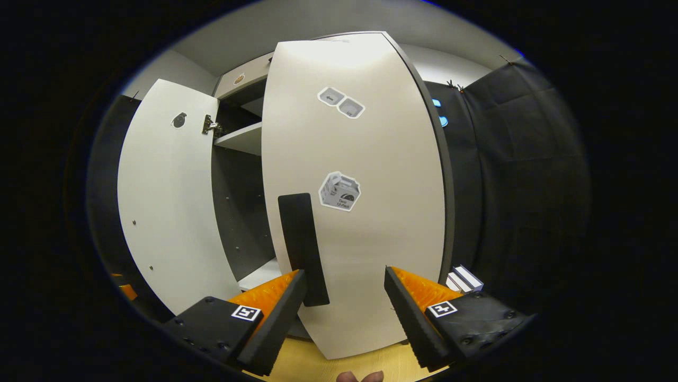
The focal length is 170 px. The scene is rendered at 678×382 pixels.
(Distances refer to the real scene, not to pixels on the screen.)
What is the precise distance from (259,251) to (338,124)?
1.551 feet

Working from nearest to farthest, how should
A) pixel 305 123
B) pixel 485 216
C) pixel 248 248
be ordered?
pixel 305 123
pixel 248 248
pixel 485 216

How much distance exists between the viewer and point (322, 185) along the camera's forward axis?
229 mm

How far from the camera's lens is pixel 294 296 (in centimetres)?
10.5

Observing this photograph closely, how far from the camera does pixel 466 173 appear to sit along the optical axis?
83.0 cm

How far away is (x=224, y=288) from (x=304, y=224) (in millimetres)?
322

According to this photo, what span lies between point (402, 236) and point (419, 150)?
0.152 m

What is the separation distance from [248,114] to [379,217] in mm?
557

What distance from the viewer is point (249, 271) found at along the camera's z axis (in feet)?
1.302

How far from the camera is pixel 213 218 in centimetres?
31.0

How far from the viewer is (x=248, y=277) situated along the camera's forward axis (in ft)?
1.239

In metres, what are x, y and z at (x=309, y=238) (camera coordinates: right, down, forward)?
(-0.041, 0.064, 0.213)

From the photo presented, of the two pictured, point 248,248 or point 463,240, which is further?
point 463,240

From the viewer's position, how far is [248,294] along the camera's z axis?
0.086m

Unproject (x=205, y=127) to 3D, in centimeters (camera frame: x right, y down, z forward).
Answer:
(-32.1, -18.4, 27.6)

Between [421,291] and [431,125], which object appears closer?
[421,291]

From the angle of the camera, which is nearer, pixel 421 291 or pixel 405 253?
pixel 421 291

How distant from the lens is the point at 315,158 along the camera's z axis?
0.227 metres

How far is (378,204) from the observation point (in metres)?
0.234

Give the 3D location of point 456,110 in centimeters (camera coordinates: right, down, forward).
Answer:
(78.3, -65.1, 81.0)

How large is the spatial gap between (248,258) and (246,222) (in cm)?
12.1

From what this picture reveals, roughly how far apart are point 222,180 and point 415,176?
432 mm

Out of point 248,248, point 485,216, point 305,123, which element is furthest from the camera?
point 485,216
